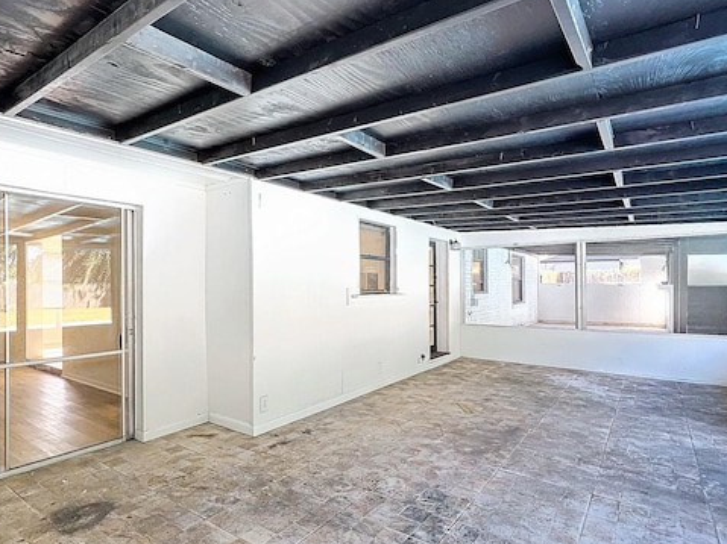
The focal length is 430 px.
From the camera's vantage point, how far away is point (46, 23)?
1.73 m

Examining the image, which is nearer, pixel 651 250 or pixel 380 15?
pixel 380 15

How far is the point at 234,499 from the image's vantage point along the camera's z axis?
2.73 meters

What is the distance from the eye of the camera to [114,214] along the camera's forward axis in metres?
3.87

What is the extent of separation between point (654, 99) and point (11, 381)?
4.82 meters

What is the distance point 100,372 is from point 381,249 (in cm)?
406

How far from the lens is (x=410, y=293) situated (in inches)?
270

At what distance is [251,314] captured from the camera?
400cm

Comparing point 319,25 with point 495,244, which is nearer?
point 319,25

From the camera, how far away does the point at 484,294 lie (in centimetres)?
926

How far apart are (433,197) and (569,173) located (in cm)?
167

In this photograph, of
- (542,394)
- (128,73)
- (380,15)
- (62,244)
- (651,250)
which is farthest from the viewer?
(651,250)

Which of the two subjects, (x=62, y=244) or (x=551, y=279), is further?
(x=551, y=279)

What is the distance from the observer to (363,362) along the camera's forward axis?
18.4ft

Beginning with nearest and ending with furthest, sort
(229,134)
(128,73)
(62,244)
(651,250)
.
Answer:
(128,73)
(229,134)
(62,244)
(651,250)

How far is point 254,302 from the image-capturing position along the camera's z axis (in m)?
4.02

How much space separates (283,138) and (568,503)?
310 centimetres

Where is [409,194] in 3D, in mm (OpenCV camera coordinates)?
(464, -817, 4786)

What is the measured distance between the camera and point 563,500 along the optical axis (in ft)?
9.65

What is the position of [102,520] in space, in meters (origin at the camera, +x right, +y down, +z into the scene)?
(-1.58, 1.51, 2.39)

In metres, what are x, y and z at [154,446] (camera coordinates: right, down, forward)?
(-1.86, 1.55, 3.59)

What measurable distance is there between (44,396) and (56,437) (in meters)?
1.55

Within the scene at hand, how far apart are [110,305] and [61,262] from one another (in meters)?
0.58
